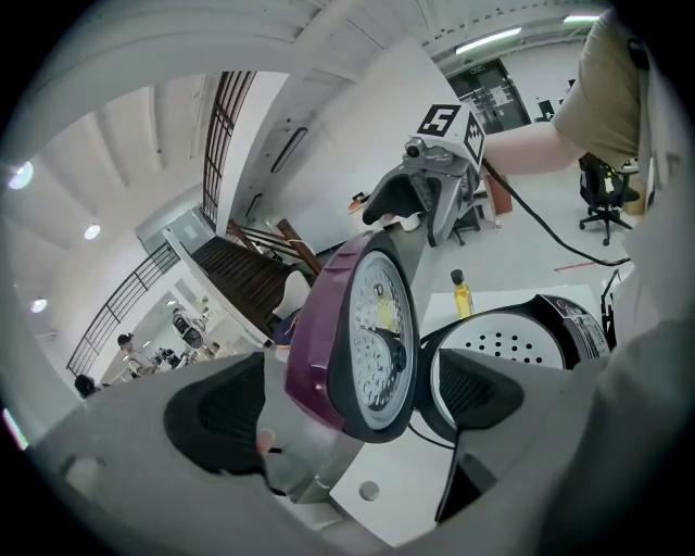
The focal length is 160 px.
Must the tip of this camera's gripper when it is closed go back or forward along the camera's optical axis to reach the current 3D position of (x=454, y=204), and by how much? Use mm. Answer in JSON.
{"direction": "forward", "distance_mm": 40}

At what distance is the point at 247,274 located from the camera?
11.195 ft

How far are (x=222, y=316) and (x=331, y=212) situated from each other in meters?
2.901

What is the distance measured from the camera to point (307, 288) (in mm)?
1058

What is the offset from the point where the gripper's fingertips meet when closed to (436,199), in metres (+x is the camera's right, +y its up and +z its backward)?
(0.088, 0.136, -0.052)

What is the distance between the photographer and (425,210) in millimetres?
260

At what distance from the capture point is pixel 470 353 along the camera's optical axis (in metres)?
0.083

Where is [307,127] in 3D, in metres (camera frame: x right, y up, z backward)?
(-0.769, 2.651, -2.336)

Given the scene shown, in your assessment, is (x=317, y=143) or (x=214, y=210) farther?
(x=214, y=210)

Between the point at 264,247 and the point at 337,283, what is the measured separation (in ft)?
13.511

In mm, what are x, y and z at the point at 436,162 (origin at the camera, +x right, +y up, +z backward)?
(107, 138, -166)

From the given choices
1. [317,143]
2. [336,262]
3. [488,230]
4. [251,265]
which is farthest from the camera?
[251,265]

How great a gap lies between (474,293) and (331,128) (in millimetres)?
3136

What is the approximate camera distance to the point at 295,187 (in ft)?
11.293

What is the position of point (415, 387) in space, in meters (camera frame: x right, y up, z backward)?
(0.113, -0.198, -0.237)

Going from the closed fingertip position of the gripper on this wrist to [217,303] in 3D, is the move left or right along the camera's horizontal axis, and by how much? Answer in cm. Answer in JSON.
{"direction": "left", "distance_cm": 187.1}

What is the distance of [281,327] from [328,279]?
1.088 m

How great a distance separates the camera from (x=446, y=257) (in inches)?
74.25

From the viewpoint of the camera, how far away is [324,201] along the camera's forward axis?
3.381m

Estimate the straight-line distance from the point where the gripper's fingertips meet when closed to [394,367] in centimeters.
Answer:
15.1

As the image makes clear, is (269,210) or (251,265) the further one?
(269,210)

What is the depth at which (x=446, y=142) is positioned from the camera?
138 millimetres

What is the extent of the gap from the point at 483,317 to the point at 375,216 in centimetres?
29.8

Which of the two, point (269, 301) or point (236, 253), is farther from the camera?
point (236, 253)

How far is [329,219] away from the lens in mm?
3675

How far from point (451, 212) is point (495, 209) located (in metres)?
2.593

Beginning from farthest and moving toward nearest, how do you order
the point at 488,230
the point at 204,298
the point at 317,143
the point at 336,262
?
1. the point at 317,143
2. the point at 204,298
3. the point at 488,230
4. the point at 336,262
